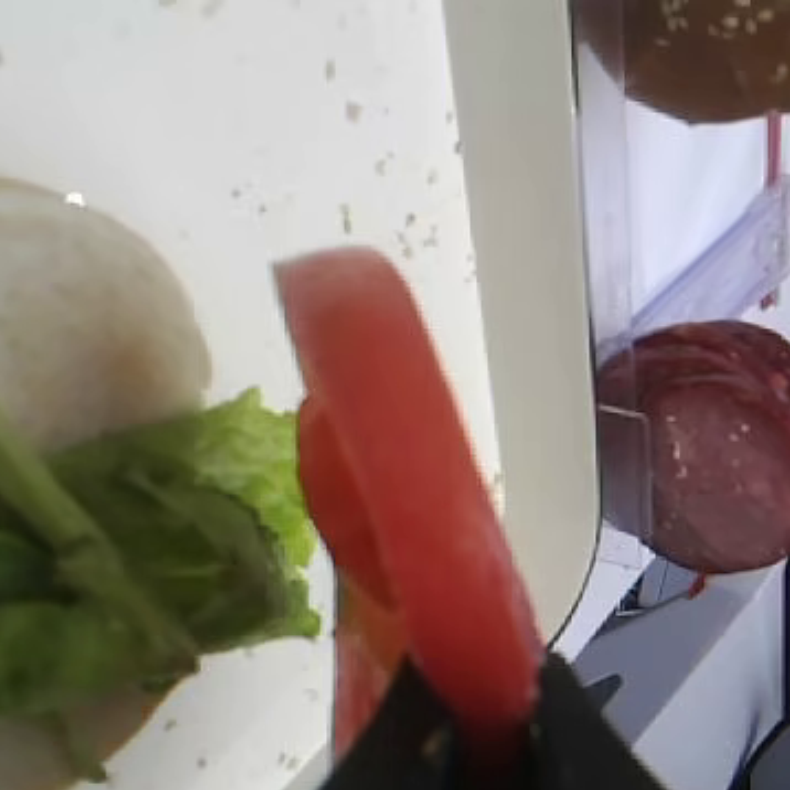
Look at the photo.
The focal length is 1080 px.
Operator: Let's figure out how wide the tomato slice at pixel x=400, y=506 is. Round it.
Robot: around 1 centimeter
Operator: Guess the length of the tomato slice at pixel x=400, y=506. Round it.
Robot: around 5 centimeters
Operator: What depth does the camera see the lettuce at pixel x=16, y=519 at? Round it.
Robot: around 13 centimeters
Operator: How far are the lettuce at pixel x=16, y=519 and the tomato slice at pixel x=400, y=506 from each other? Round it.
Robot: around 6 centimeters
